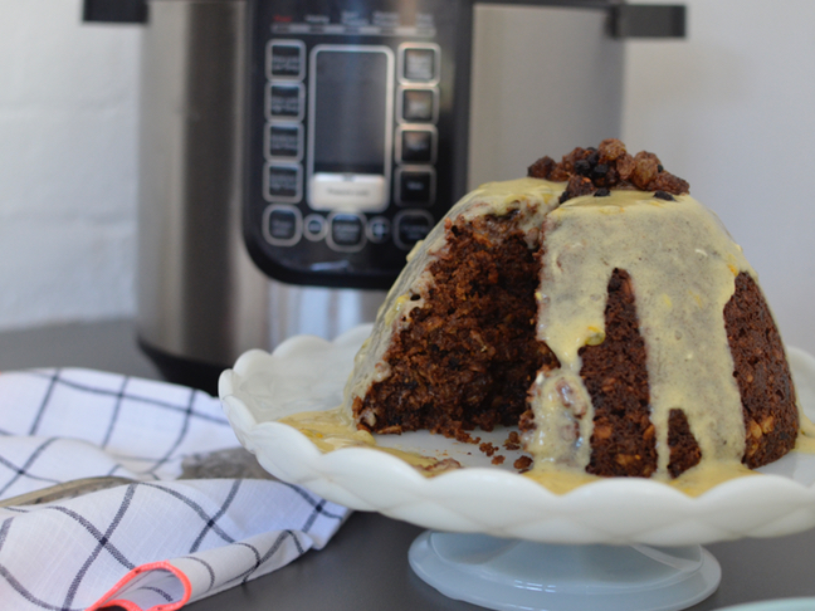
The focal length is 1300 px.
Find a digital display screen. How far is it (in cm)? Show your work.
Pixel: (351, 110)
Edges: (349, 171), (352, 48)
Size in the image = sqrt((352 - 349)^2 + (171 - 48)^2) = 123 px
True size ≈ 7.2 cm
Depth = focal length * true size / size in the image = 1300 * 7.2 / 123 = 76.1 cm
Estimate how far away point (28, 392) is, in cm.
78.0
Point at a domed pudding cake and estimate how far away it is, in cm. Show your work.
Pixel: (581, 328)
Edges: (385, 306), (781, 347)
Size in the image = sqrt((781 - 385)^2 + (347 - 306)^2) = 398 px
True size ≈ 18.8 cm
Depth = focal length * true size / size in the image = 1300 * 18.8 / 398 = 61.4 cm
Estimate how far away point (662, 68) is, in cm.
98.3
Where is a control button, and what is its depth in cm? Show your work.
Pixel: (347, 191)
Edges: (308, 190), (386, 192)
Size in the image = sqrt((386 - 308)^2 + (192 - 190)^2) = 78 px
True size ≈ 4.6 cm
Depth = focal length * true size / size in the image = 1300 * 4.6 / 78 = 76.7 cm
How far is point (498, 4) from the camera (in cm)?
75.3
